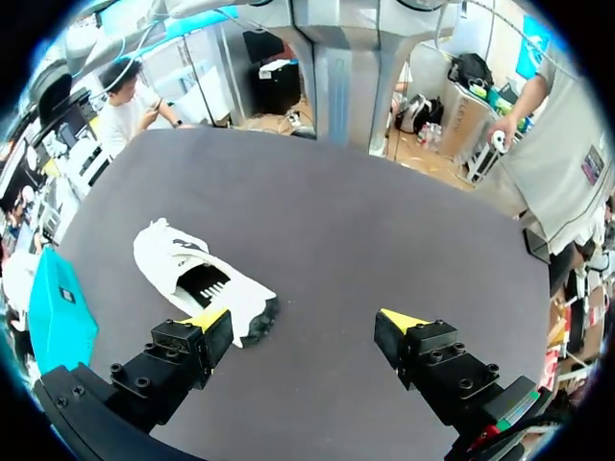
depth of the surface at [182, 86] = 1947 millimetres
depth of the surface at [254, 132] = 490 millimetres
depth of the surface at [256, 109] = 1858 millimetres
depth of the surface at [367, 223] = 332 millimetres
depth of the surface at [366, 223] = 332 millimetres
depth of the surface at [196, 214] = 361 millimetres
